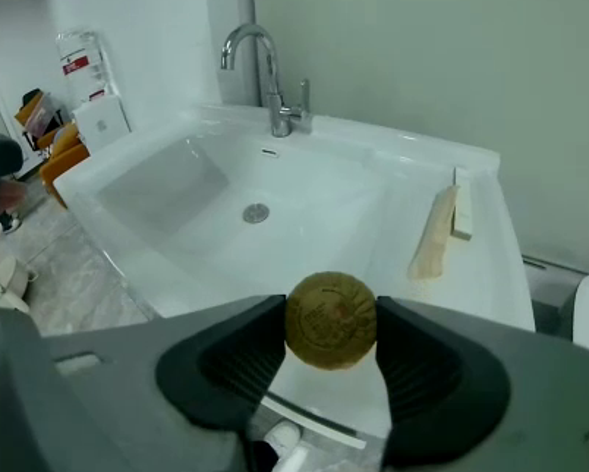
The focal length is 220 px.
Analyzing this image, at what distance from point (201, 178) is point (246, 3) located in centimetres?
54.9

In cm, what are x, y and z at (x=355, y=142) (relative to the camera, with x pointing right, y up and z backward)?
(13.4, 20.7, -45.4)

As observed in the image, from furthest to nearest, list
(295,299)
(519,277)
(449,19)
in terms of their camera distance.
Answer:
(449,19), (519,277), (295,299)

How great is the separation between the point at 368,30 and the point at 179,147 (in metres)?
0.593

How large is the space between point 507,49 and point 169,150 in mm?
871

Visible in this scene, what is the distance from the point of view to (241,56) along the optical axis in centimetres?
54.8

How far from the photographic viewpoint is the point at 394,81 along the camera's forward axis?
41.4cm

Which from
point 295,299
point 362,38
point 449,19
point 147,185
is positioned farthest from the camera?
point 147,185

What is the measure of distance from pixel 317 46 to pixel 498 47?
1.459 feet

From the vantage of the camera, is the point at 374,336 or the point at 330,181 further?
the point at 330,181

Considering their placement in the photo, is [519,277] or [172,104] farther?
[172,104]

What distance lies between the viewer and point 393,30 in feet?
1.078

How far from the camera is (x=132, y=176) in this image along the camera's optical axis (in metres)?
0.506

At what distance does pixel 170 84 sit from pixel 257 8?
1.423 ft

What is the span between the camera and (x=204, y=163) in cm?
62.1

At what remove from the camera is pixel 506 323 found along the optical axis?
179 mm

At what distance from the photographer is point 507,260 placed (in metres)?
0.221

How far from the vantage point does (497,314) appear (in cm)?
19.0

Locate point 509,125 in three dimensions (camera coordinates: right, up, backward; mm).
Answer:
(495, 235, -328)

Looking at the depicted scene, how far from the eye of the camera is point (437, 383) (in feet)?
0.197

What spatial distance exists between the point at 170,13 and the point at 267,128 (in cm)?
52.5

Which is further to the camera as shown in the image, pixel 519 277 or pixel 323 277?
pixel 519 277

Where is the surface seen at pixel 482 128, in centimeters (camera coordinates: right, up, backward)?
(44.5, 23.9, -37.1)
